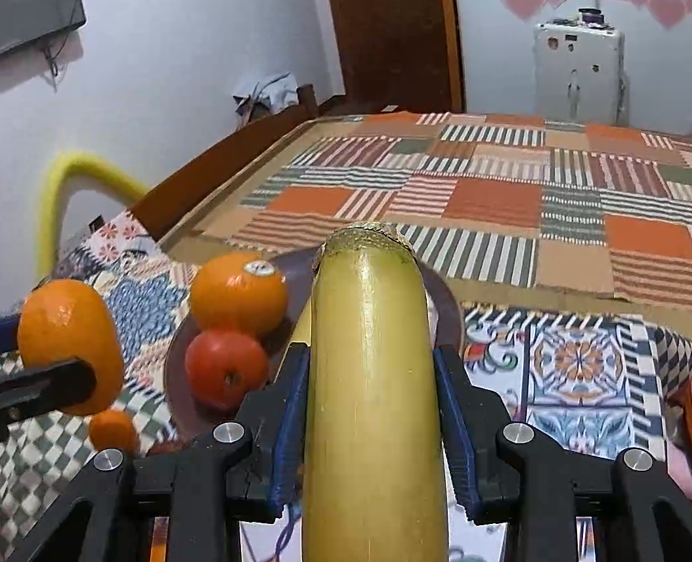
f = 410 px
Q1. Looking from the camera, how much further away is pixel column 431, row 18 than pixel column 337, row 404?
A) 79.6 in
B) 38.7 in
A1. A)

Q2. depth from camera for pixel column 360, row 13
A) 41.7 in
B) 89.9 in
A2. B)

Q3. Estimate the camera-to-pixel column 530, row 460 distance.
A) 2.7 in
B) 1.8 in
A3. A)

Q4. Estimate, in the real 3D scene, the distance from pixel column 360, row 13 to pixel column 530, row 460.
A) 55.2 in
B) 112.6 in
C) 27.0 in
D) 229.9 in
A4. B)

